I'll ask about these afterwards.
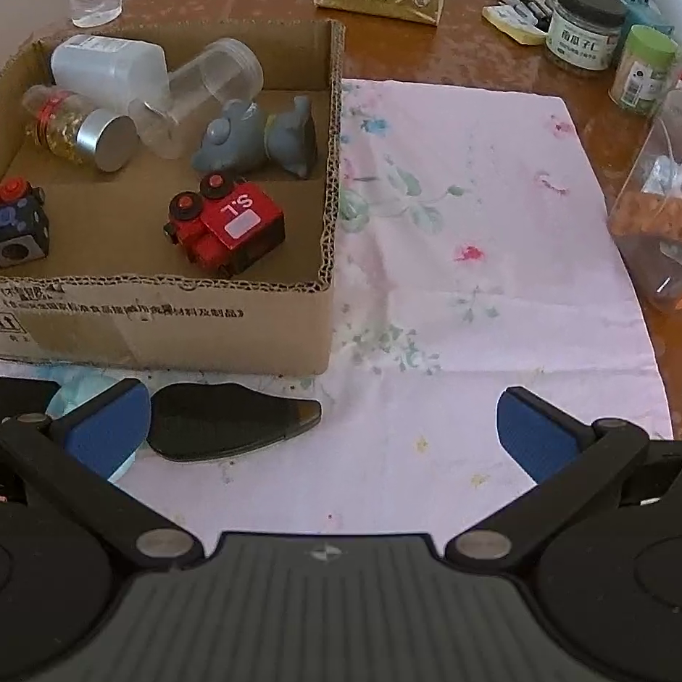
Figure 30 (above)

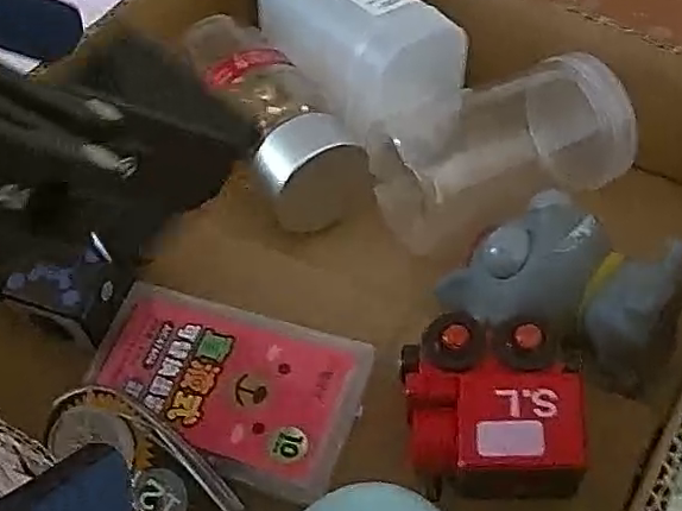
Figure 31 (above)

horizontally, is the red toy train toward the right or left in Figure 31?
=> right
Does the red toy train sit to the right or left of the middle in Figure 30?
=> left
